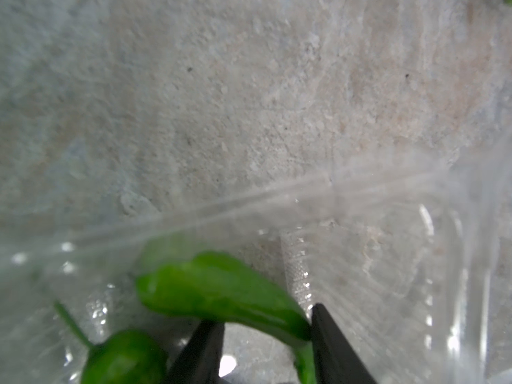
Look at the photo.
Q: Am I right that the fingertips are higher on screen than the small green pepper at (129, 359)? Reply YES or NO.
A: YES.
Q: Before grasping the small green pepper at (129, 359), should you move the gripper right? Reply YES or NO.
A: NO.
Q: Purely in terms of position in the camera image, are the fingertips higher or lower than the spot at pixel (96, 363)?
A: Higher.
